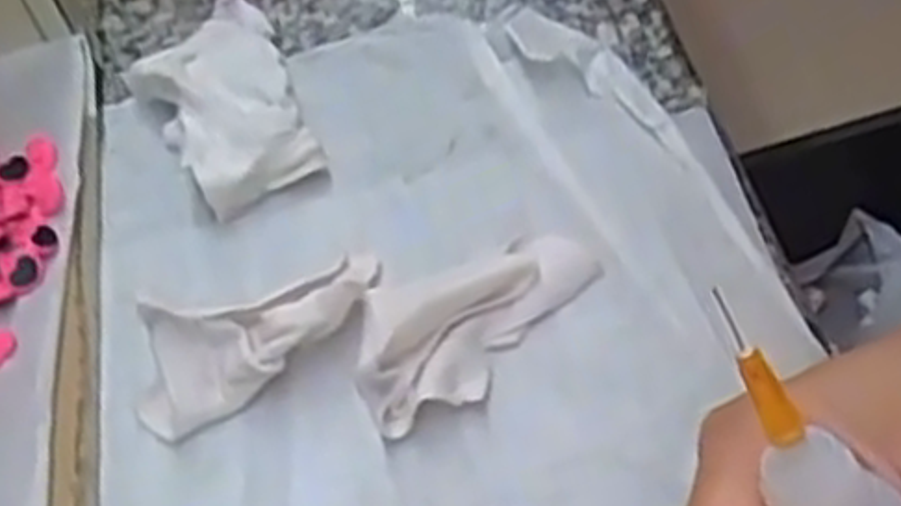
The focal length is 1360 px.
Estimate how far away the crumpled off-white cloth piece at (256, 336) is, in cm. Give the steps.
Edges: (141, 318), (378, 269)
Real size ≈ 6.9 cm
Size in pixels = √((378 − 141)² + (318 − 269)²) = 242 px
Depth = focal length × real size ÷ size in pixels = 1360 × 6.9 ÷ 242 = 38.8 cm
